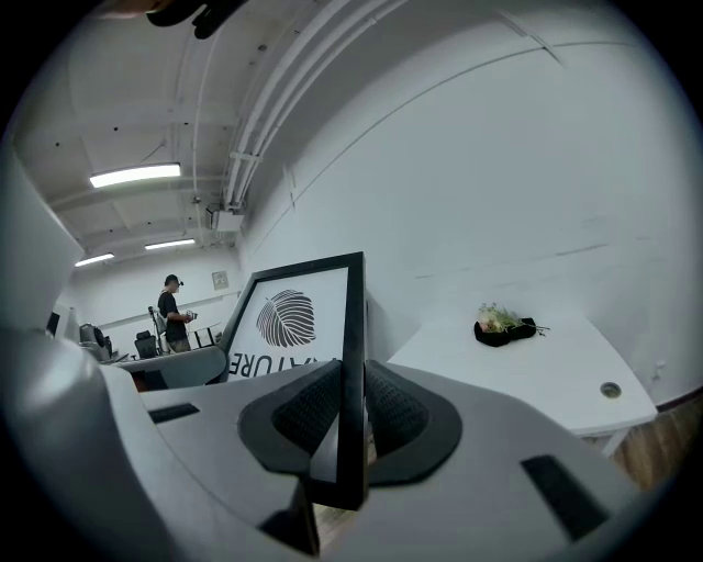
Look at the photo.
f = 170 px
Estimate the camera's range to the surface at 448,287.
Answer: Approximately 85.1 cm.
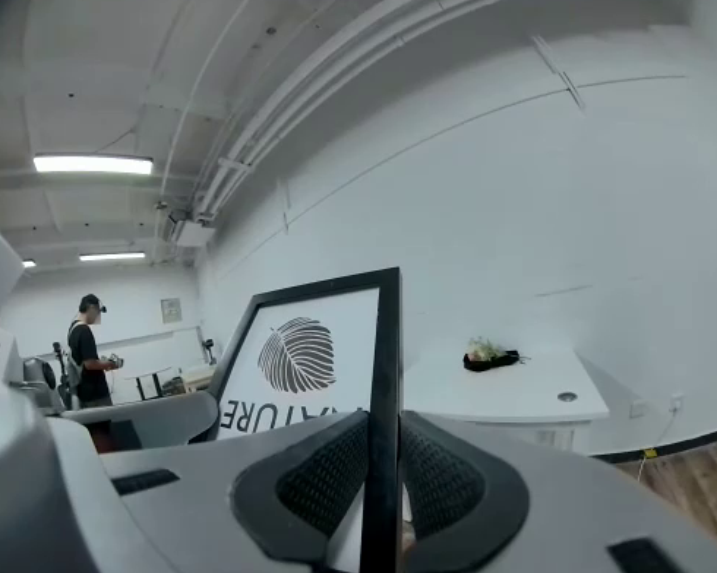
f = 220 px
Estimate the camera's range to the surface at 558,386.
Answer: Approximately 56.9 cm.
